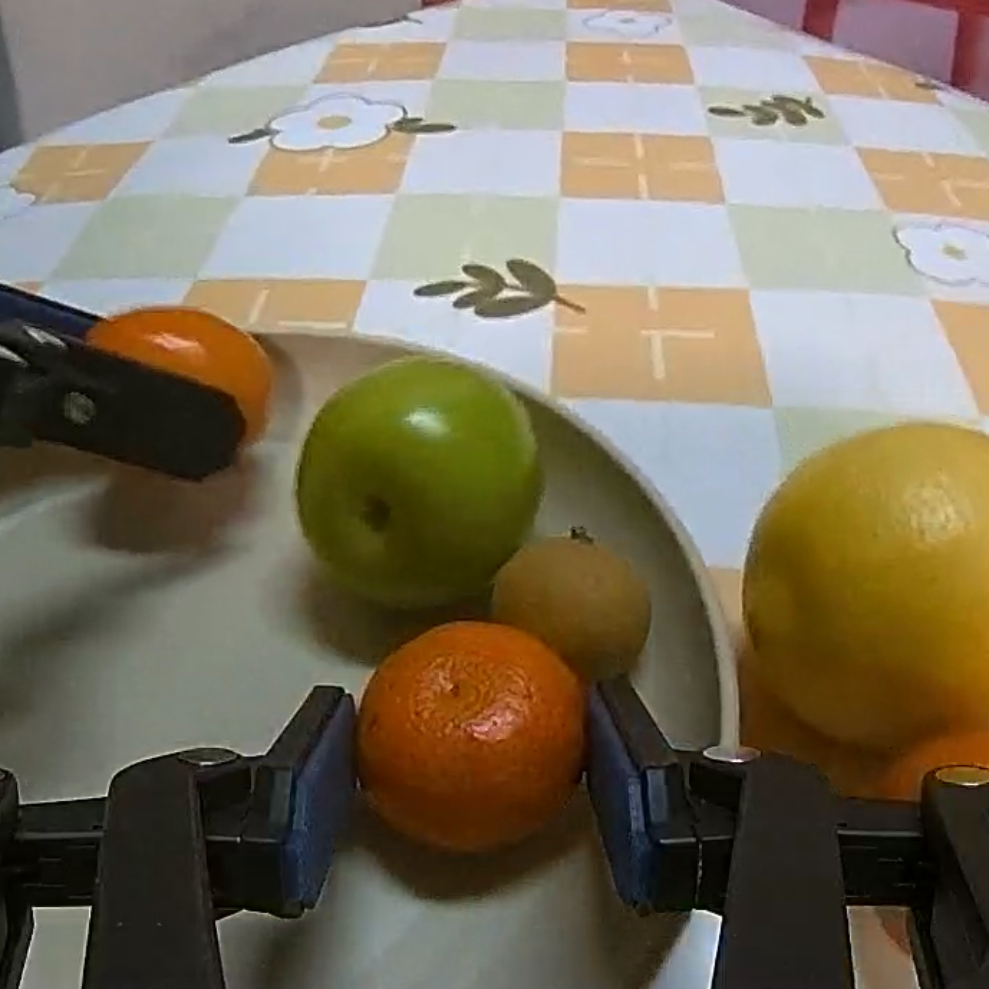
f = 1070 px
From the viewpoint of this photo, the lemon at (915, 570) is 152 millimetres away.
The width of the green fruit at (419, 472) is 43 millimetres.
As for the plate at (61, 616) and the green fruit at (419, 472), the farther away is the plate.
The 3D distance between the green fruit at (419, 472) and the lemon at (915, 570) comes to 83 millimetres.
